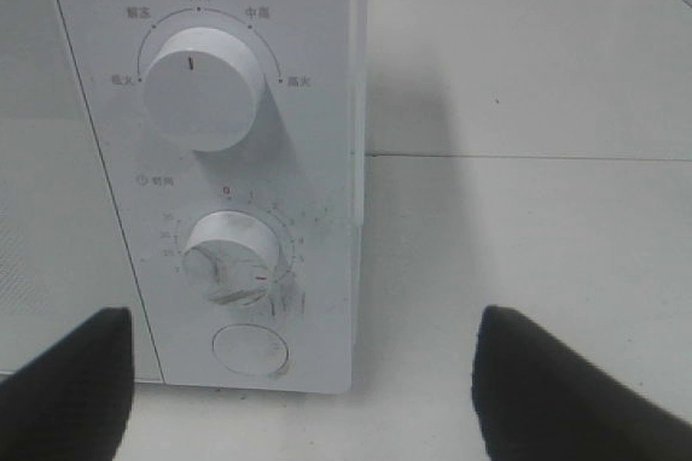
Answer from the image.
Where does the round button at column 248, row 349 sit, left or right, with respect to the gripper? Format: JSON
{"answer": "left"}
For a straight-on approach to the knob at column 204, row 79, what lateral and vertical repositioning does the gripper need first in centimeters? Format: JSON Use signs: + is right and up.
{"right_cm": -2.9, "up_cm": 3.9}
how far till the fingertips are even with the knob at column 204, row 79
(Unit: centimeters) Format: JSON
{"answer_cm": 8.4}
